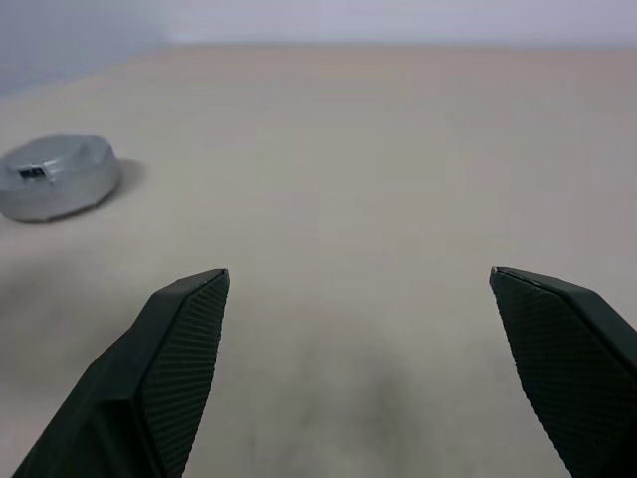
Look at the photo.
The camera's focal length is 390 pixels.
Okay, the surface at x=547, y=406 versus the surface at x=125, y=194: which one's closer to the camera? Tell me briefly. The surface at x=547, y=406, by the look of it.
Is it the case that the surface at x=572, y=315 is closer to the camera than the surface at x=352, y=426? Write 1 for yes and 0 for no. 1
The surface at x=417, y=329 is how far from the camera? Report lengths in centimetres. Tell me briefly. About 18.2cm from the camera.
